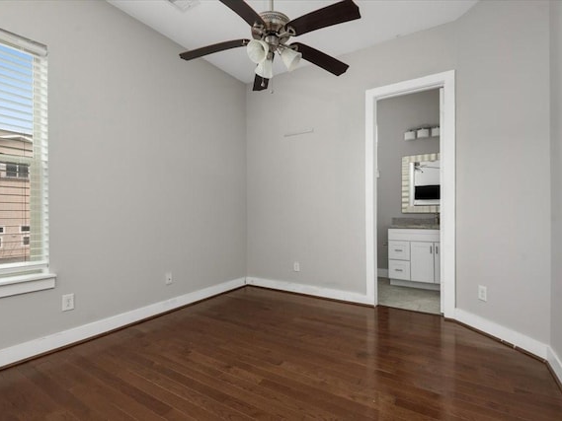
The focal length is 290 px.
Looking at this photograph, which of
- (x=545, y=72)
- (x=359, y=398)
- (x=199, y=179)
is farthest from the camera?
(x=199, y=179)

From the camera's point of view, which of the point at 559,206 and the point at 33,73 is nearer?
the point at 559,206

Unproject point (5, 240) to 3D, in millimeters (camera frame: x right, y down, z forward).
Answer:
(-2007, 215, 2174)

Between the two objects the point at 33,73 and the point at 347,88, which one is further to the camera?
the point at 347,88

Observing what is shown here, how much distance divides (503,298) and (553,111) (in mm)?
1506

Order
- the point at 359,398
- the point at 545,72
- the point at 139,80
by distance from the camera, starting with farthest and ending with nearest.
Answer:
the point at 139,80, the point at 545,72, the point at 359,398

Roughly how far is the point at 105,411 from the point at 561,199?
3.09m

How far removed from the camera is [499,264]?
8.11ft

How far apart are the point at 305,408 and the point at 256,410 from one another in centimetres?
27

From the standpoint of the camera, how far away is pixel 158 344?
2462 millimetres

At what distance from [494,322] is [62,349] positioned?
3590 millimetres

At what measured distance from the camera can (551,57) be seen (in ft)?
6.85

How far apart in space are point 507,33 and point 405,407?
9.69 ft

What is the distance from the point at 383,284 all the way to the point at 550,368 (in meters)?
2.53

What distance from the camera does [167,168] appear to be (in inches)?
129

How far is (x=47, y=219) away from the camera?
233cm

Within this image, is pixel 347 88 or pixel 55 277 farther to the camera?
pixel 347 88

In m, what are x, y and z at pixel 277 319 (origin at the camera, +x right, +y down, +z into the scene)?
(-0.04, 1.12, 3.00)

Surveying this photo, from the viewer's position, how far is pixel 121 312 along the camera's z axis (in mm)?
2825

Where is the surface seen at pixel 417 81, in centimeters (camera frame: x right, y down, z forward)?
(144, -136, 304)

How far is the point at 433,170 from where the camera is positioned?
453 cm

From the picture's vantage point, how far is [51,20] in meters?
2.35

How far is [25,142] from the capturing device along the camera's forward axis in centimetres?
228
